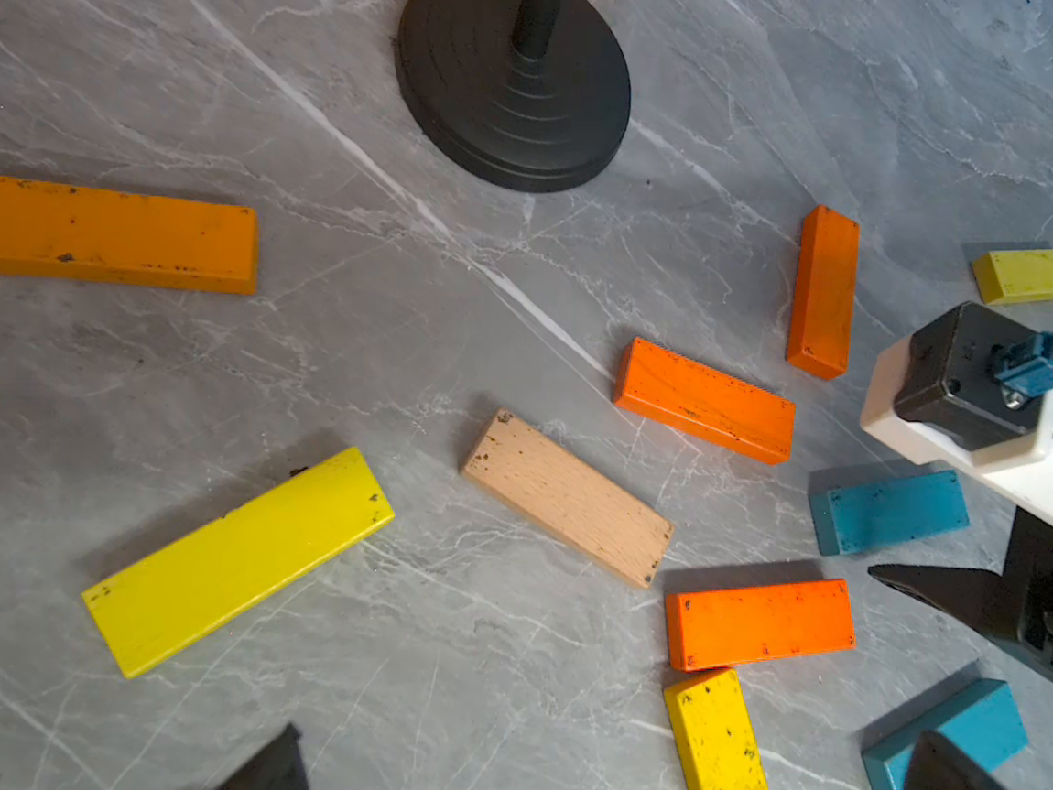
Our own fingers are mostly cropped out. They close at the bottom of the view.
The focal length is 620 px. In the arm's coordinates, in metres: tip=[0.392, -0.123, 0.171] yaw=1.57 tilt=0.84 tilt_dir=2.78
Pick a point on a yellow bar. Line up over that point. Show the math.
Yellow bar: at (169, 599)
Spot straight below the gripper: (464, 682)
Offset right in the image ≈ -0.096 m
Offset up in the image ≈ 0.028 m
Image right, in the arm's axes = (cos(yaw), sin(yaw)) = (cos(1.57), sin(1.57)) = (0.001, 1.000)
Image up, in the arm's axes = (-sin(yaw), cos(yaw)) = (-1.000, 0.001)
Move = offset right · image right + offset up · image up = -0.096 · (0.001, 1.000) + 0.028 · (-1.000, 0.001) = (-0.028, -0.096) m
New position = tip + move = (0.392, -0.123) + (-0.028, -0.096) = (0.364, -0.219) m
Length of the move = √((-0.028)² + (-0.096)²) = 0.100 m
Already lined up (within 0.02 m)? 0.100 ≥ 0.02, so no
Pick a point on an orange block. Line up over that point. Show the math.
Orange block: at (670, 389)
Spot straight below the gripper: (464, 682)
Offset right in the image ≈ 0.083 m
Offset up in the image ≈ 0.115 m
Image right, in the arm's axes = (cos(yaw), sin(yaw)) = (cos(1.57), sin(1.57)) = (0.001, 1.000)
Image up, in the arm's axes = (-sin(yaw), cos(yaw)) = (-1.000, 0.001)
Move = offset right · image right + offset up · image up = 0.083 · (0.001, 1.000) + 0.115 · (-1.000, 0.001) = (-0.115, 0.083) m
New position = tip + move = (0.392, -0.123) + (-0.115, 0.083) = (0.277, -0.040) m
Length of the move = √((-0.115)² + 0.083²) = 0.142 m
Already lined up (within 0.02 m)? 0.142 ≥ 0.02, so no
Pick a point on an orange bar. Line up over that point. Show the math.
Orange bar: at (823, 308)
Spot straight below the gripper: (464, 682)
Offset right in the image ≈ 0.175 m
Offset up in the image ≈ 0.168 m
Image right, in the arm's axes = (cos(yaw), sin(yaw)) = (cos(1.57), sin(1.57)) = (0.001, 1.000)
Image up, in the arm's axes = (-sin(yaw), cos(yaw)) = (-1.000, 0.001)
Move = offset right · image right + offset up · image up = 0.175 · (0.001, 1.000) + 0.168 · (-1.000, 0.001) = (-0.168, 0.175) m
New position = tip + move = (0.392, -0.123) + (-0.168, 0.175) = (0.224, 0.052) m
Length of the move = √((-0.168)² + 0.175²) = 0.243 m
Already lined up (within 0.02 m)? 0.243 ≥ 0.02, so no
